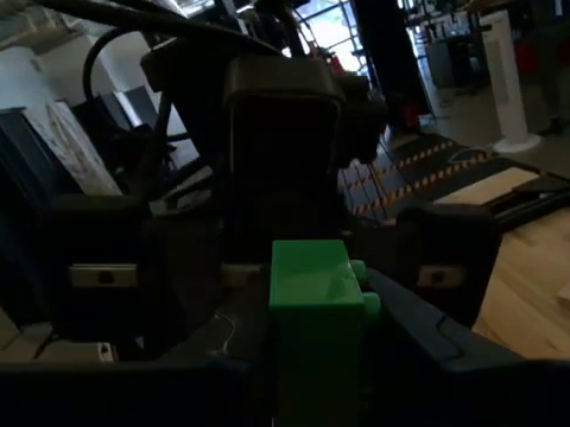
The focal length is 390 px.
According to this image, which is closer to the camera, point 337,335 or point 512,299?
point 337,335

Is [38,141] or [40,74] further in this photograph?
[40,74]

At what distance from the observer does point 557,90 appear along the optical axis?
260.4cm

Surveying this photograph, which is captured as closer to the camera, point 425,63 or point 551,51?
point 551,51

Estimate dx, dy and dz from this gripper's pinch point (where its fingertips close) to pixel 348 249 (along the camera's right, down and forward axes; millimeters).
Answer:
(13, -5, 36)

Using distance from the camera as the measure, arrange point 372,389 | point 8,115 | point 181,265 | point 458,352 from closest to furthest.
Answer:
point 458,352 < point 372,389 < point 181,265 < point 8,115

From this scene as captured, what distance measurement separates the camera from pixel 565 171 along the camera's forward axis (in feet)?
7.303

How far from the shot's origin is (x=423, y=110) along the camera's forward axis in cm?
394.7

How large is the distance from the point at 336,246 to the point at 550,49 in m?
3.160

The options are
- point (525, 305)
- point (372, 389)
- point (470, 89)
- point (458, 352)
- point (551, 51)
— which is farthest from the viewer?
point (470, 89)

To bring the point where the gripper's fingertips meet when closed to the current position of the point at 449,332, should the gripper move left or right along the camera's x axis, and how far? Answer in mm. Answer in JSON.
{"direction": "right", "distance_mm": 18}

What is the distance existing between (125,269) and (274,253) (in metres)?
0.079

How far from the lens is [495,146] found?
278.7cm

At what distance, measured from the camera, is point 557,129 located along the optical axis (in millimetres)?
2698

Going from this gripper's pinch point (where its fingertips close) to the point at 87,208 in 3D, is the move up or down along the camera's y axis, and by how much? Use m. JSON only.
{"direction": "up", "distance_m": 0.021}

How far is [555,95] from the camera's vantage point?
8.574 ft

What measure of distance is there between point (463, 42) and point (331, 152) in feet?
15.177

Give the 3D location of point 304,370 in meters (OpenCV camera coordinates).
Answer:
(0.004, 0.034, 0.083)

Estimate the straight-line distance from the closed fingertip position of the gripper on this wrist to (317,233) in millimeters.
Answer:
58

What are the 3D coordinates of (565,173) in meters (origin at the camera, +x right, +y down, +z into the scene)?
(1.614, -0.228, 2.201)

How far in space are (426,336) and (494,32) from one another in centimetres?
297.5

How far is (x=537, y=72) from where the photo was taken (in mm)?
2622

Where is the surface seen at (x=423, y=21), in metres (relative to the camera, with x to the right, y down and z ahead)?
(1.420, -1.967, 3.950)

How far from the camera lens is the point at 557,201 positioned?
0.590 m

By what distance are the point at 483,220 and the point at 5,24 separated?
553.6 centimetres

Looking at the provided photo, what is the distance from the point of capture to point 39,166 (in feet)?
12.001

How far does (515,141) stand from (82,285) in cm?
306.7
